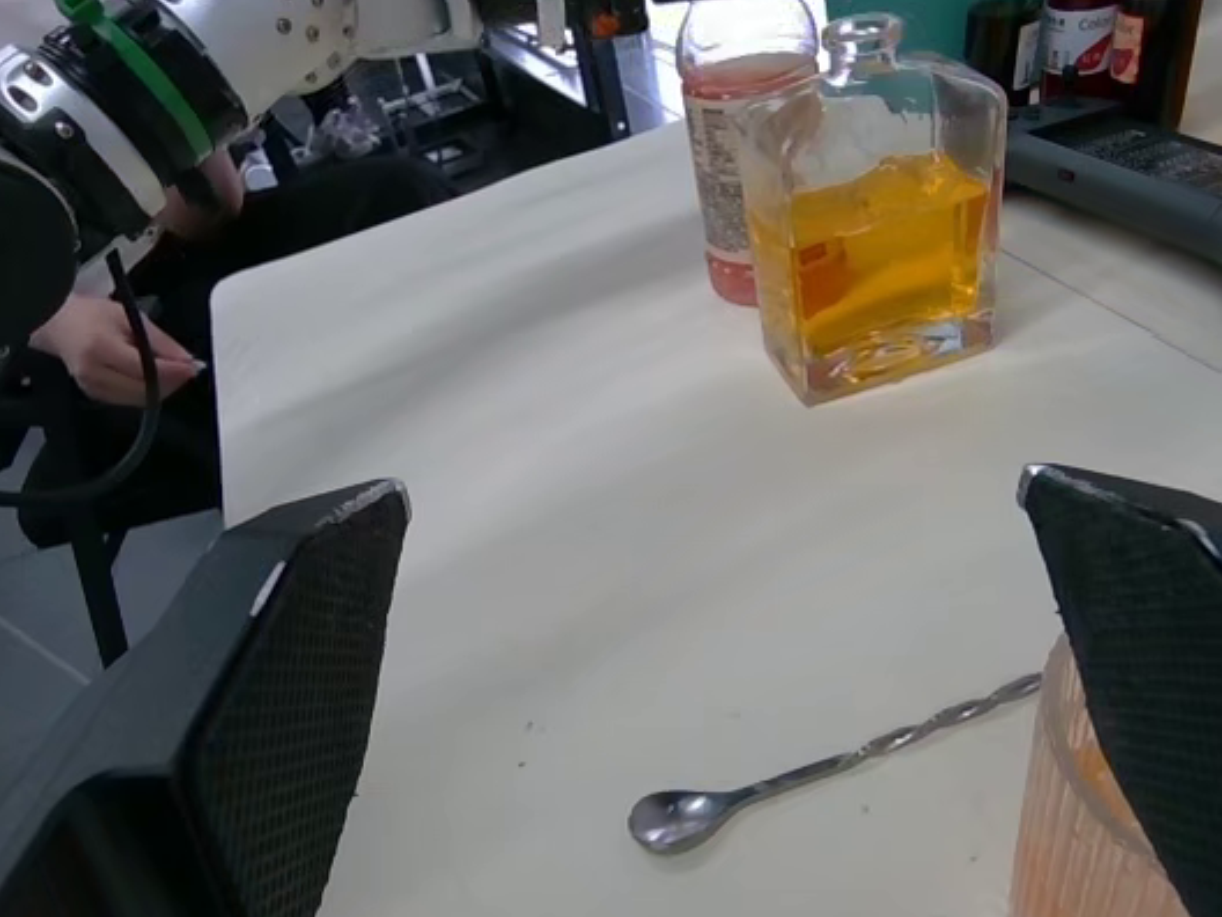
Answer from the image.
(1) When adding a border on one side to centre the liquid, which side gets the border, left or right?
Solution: Right.
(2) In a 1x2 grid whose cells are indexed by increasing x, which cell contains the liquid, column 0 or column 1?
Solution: Column 1.
